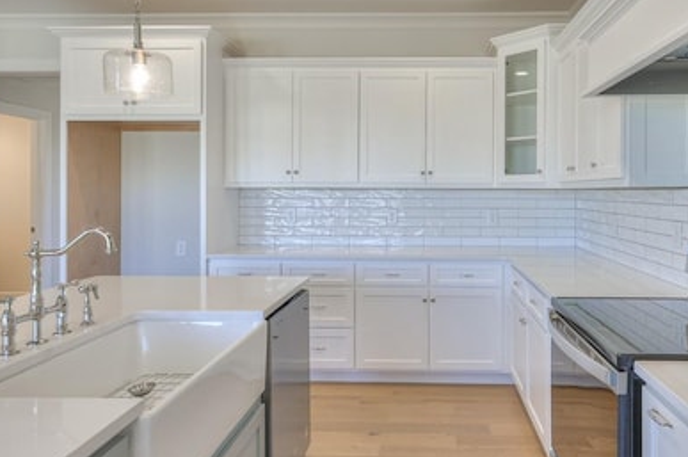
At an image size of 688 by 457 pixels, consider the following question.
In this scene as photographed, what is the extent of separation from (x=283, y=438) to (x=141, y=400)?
117 cm

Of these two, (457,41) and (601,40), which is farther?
(457,41)

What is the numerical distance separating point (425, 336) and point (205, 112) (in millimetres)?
2048

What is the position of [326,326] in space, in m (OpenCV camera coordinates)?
(-0.11, 0.64, 3.68)

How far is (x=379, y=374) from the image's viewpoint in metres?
3.73

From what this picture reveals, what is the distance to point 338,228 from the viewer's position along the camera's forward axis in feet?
13.8

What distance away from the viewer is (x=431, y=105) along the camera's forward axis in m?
3.79

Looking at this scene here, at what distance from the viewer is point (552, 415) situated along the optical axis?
205 centimetres

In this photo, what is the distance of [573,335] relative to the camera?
172cm

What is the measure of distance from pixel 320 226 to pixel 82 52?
1959 millimetres

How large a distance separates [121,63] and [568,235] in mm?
3130

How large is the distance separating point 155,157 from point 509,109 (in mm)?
3174

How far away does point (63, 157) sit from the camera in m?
3.75

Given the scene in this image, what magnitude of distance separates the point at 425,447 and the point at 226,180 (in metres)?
2.23

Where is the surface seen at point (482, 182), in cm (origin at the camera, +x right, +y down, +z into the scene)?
(97, -32, 377)

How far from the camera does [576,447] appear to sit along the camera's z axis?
168 centimetres

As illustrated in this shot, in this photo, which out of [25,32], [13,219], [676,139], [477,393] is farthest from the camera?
[13,219]

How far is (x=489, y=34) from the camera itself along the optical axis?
400 centimetres

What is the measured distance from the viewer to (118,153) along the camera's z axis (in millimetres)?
4841

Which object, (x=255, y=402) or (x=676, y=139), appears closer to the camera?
(x=255, y=402)

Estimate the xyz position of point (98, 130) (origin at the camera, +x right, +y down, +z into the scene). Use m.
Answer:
(-1.79, -0.72, 4.17)

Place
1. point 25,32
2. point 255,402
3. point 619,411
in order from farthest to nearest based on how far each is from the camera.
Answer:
point 25,32 > point 255,402 > point 619,411
